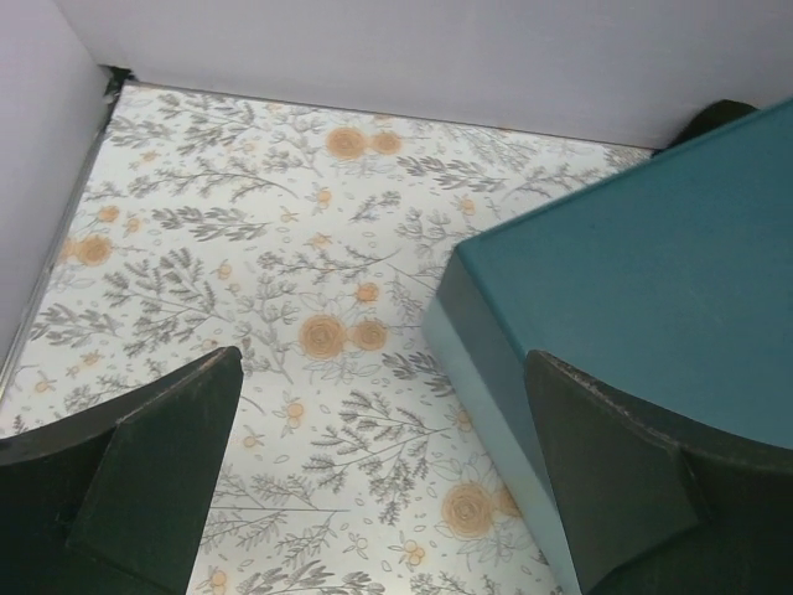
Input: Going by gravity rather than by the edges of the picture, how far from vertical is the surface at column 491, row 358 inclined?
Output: 0°
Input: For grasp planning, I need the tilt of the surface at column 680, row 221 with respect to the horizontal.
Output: 1°
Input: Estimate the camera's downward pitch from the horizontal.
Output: 69°
